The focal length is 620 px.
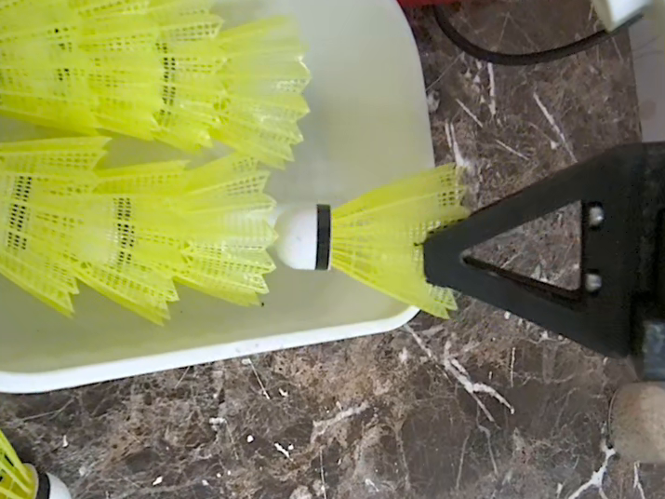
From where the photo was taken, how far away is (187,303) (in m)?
0.271

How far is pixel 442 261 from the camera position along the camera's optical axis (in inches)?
9.85

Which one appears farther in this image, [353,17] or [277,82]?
[353,17]

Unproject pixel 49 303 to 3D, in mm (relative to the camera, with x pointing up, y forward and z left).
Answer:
(-20, 232, 107)

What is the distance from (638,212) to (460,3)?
304 mm

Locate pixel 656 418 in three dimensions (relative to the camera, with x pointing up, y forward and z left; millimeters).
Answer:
(-135, 513, -270)

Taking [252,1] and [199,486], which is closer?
[199,486]

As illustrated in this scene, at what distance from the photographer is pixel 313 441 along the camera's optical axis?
0.330 metres

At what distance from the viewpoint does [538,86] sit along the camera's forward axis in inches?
20.79

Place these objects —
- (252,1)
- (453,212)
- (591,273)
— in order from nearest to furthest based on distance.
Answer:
(591,273)
(453,212)
(252,1)

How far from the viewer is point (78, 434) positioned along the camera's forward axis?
0.254 metres

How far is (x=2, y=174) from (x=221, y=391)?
13.4 centimetres

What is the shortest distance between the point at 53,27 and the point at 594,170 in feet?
0.629

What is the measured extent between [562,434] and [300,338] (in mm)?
320

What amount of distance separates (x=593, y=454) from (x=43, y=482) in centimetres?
44.4

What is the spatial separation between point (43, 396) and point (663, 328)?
9.06 inches

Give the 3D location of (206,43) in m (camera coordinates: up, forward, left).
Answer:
(0.074, 0.263, 0.051)

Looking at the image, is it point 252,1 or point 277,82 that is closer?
point 277,82

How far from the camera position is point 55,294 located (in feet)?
0.745

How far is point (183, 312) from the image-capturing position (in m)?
0.266

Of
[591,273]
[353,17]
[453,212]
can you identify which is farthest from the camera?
[353,17]

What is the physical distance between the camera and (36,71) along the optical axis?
0.764 ft

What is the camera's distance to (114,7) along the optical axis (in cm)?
24.2
